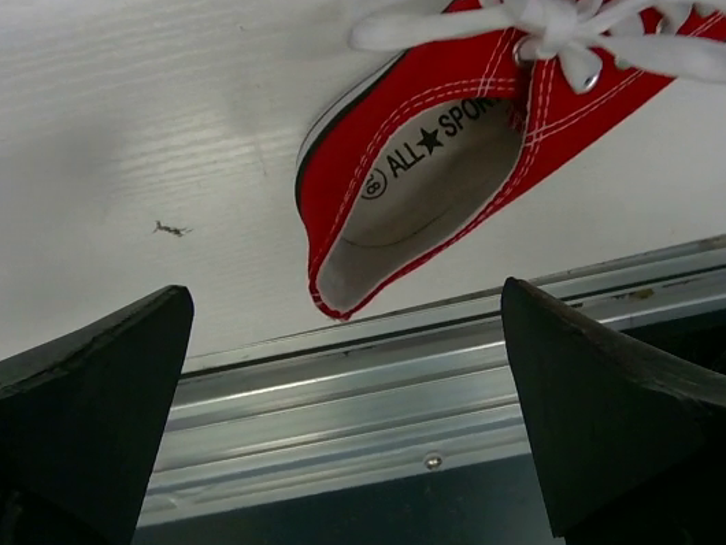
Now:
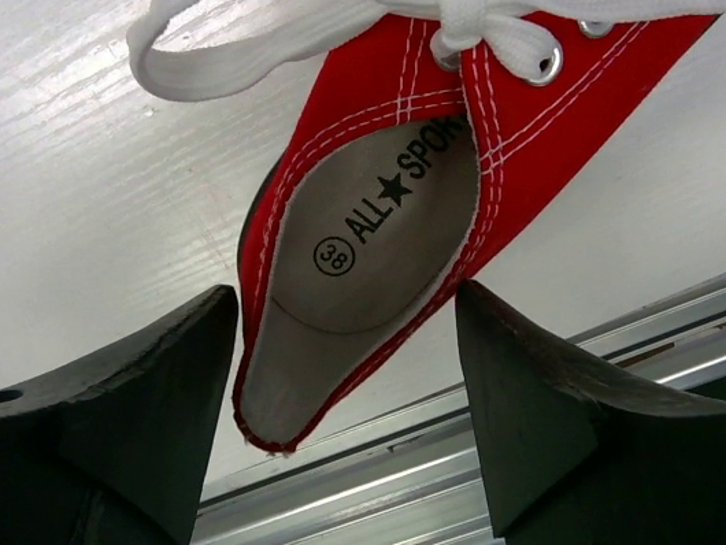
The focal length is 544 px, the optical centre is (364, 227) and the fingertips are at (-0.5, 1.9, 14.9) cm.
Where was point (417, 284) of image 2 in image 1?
[428, 216]
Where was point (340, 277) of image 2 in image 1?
[371, 200]
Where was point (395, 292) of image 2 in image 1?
[408, 220]
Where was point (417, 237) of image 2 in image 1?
[439, 180]
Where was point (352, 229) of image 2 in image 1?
[390, 165]
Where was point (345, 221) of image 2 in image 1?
[387, 157]
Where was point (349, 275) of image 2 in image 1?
[378, 200]
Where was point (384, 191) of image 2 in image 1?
[422, 140]
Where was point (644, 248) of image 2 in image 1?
[584, 226]
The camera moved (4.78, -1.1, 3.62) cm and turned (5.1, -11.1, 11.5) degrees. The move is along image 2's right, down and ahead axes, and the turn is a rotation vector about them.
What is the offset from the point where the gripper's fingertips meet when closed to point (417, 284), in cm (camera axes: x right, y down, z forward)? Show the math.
Match in image 1: (428, 216)
Lens distortion: small
With the camera's turn undone = (428, 216) rotated by (-5.1, 11.1, -11.5) degrees = (540, 241)
Parallax in x = 540 - 417 = 123 px
Pixels from centre = 540 - 364 = 176 px
Depth = (focal length × move right - pixels from centre × move ahead) / parallax = (544 × 4.78 - 176 × 3.62) / 123 = (2600.32 - 637.12) / 123 = 1963.2 / 123 = 16.0 cm
Right of the camera = (x - centre x) × depth / focal length = (417 - 364) × 16.0 / 544 = 1.6 cm
Down from the camera = (y - centre y) × depth / focal length = (284 - 227) × 16.0 / 544 = 1.7 cm
From the fingertips = (right, down, depth) - fingertips = (1.6, 1.7, 16.0) - (-0.5, 1.9, 14.9) = (2.1, -0.2, 1.1) cm
Is that point where the fingertips would close? maybe
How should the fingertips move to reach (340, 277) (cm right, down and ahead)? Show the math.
Match in image 1: (371, 200)
Lens distortion: small
With the camera's turn undone = (371, 200) rotated by (-5.1, 11.1, -11.5) degrees = (477, 237)
Parallax in x = 477 - 340 = 137 px
Pixels from centre = 477 - 364 = 113 px
Depth = (focal length × move right - pixels from centre × move ahead) / parallax = (544 × 4.78 - 113 × 3.62) / 137 = (2600.32 - 409.06) / 137 = 2191.26 / 137 = 16.0 cm
Right of the camera = (x - centre x) × depth / focal length = (340 - 364) × 16.0 / 544 = -0.7 cm
Down from the camera = (y - centre y) × depth / focal length = (277 - 227) × 16.0 / 544 = 1.5 cm
From the fingertips = (right, down, depth) - fingertips = (-0.7, 1.5, 16.0) - (-0.5, 1.9, 14.9) = (-0.2, -0.4, 1.1) cm
Is that point where the fingertips would close? maybe
